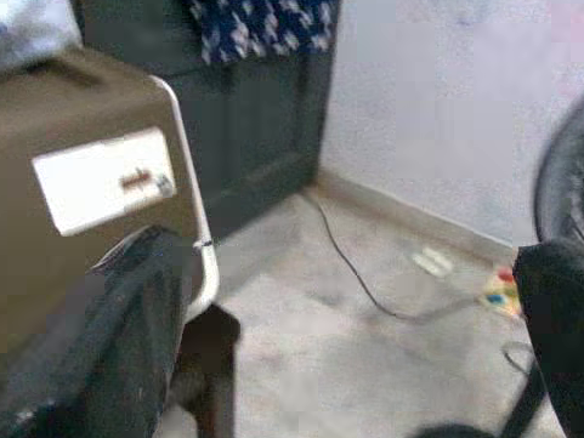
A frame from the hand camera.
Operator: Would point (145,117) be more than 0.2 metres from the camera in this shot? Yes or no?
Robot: Yes.
